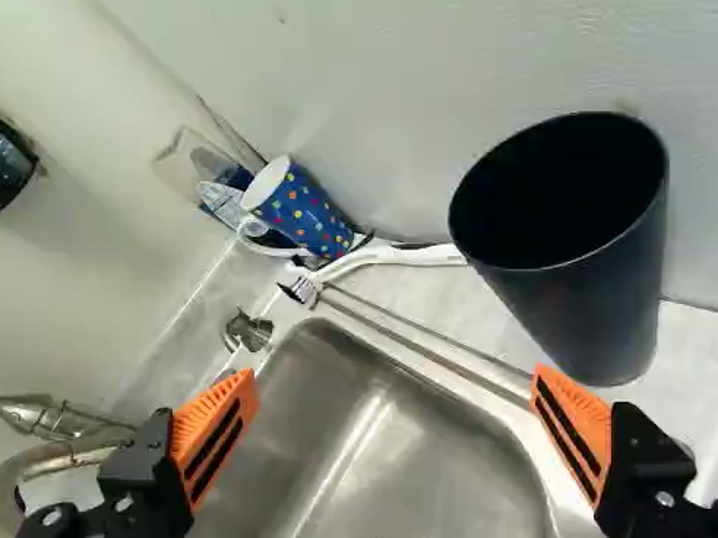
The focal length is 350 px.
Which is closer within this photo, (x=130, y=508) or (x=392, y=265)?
(x=130, y=508)

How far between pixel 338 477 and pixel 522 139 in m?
0.552

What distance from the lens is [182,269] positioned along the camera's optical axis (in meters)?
0.564

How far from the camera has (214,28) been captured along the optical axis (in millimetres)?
316

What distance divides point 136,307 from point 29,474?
0.838 feet

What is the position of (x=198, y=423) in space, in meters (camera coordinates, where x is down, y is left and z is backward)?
(0.059, 0.061, -0.134)

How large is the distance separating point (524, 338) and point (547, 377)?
0.141 meters

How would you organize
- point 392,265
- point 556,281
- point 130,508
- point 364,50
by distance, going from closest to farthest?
point 130,508, point 556,281, point 364,50, point 392,265

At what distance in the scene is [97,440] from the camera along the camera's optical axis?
0.405 meters

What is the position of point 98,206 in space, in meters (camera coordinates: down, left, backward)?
(-0.080, 0.340, -0.494)

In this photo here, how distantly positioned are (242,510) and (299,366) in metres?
0.232

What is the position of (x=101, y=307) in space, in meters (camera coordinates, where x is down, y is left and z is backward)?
(0.056, 0.358, -0.515)

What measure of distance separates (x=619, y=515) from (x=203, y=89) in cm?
53.2

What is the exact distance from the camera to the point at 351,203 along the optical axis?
47.6 centimetres

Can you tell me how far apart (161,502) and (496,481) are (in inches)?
16.10

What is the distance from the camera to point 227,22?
11.65 inches

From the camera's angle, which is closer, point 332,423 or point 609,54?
point 609,54

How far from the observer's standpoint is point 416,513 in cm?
44.3

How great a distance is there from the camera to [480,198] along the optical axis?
0.590ft

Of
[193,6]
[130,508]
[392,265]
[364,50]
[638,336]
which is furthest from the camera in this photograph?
[392,265]

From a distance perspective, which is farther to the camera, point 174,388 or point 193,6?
point 174,388

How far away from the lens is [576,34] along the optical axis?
138 millimetres

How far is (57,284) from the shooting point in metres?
0.483
